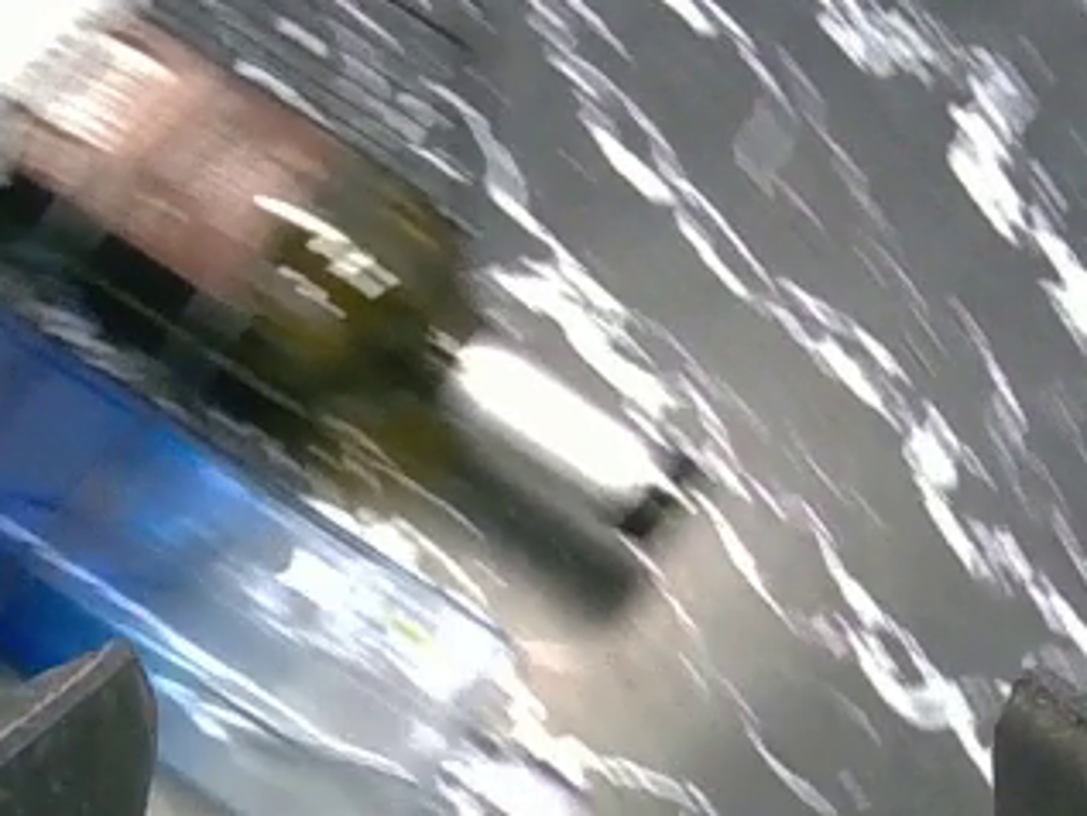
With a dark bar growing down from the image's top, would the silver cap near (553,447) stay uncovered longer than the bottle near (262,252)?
yes
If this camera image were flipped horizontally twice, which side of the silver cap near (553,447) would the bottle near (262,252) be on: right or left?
left
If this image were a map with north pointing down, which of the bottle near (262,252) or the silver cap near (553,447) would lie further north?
the silver cap
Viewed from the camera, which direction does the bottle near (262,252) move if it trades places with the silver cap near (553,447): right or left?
right
